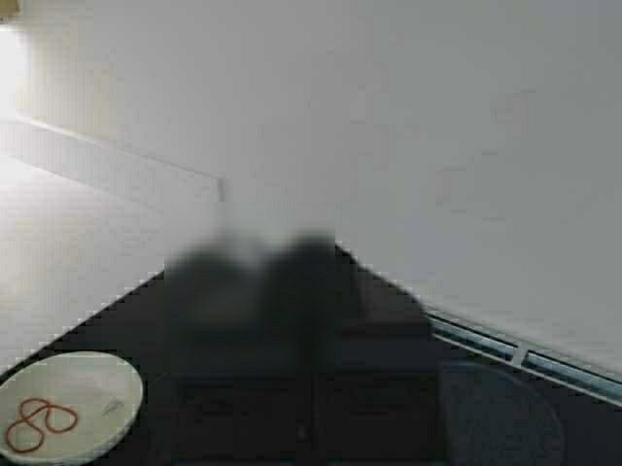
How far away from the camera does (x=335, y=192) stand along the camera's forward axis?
91.2 cm

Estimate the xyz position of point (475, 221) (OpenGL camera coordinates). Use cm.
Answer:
(17.9, -0.5, -81.6)

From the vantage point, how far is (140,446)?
67.3 centimetres

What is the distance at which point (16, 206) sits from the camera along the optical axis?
1157mm

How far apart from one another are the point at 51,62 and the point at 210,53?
0.386 meters

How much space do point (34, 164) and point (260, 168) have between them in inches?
23.50

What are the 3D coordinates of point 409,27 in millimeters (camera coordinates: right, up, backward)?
(86, 230, -753)

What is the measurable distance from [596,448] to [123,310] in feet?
2.065

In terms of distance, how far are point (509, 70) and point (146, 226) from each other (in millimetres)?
686

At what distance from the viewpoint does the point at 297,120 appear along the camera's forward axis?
2.933 feet

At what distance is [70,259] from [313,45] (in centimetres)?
52.4

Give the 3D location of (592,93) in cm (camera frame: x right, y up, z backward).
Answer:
(27.7, 13.5, -67.8)

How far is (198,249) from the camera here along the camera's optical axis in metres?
1.039

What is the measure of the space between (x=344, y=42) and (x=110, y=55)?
45.3 centimetres

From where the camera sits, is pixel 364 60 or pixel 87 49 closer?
pixel 364 60

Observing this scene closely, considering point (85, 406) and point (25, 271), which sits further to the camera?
point (25, 271)

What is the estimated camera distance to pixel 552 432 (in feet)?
2.307

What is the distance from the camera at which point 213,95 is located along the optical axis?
955 mm

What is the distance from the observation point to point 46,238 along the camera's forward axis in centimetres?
105.5

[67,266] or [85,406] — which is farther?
[67,266]

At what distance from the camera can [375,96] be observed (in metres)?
0.814
